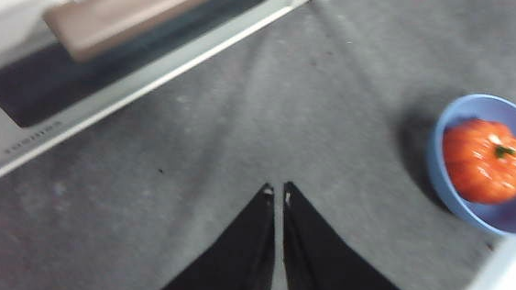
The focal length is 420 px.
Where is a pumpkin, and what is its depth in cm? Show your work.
Pixel: (485, 161)
Edge pixels: (471, 120), (501, 201)
Size in the image = sqrt((501 - 471)^2 + (201 - 120)^2) = 86 px
Actual size ≈ 8.1 cm
Depth = focal length * actual size / size in the image = 420 * 8.1 / 86 = 39.6 cm
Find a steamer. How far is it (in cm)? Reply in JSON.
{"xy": [145, 13], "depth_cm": 20.5}
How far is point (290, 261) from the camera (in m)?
0.096
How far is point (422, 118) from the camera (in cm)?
46.3
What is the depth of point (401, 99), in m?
0.465
